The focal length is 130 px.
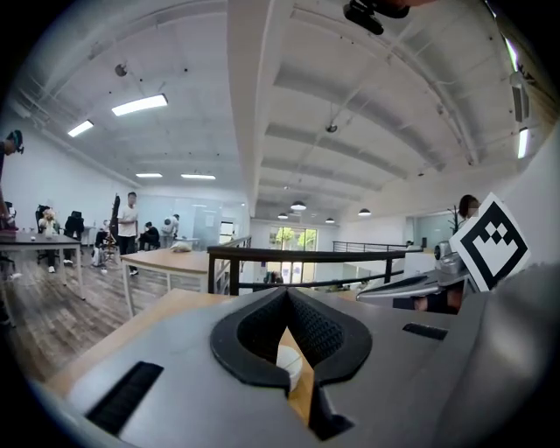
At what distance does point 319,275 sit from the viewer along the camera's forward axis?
18.937 ft

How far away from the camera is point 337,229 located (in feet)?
20.99

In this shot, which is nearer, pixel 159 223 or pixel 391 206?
pixel 159 223

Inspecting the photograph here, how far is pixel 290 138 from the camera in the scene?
2.99 meters

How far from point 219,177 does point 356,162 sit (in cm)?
514.8

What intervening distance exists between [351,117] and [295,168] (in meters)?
2.71

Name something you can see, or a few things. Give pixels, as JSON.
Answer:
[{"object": "cup", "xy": [289, 364]}]

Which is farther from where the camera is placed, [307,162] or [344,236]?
[344,236]

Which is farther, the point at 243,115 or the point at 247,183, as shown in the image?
the point at 247,183

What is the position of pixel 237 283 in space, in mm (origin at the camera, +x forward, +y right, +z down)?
(766, -281, 382)

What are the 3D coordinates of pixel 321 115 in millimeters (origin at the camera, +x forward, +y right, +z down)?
(2338, 851, -2334)

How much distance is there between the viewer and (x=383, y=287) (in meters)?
0.16

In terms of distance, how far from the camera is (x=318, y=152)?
11.887 feet

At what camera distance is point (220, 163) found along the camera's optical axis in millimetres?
4315

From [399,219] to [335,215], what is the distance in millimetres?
3110

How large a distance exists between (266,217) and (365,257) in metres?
5.37

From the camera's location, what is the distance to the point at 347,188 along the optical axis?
218.91 inches

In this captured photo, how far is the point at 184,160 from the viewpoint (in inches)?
152.93
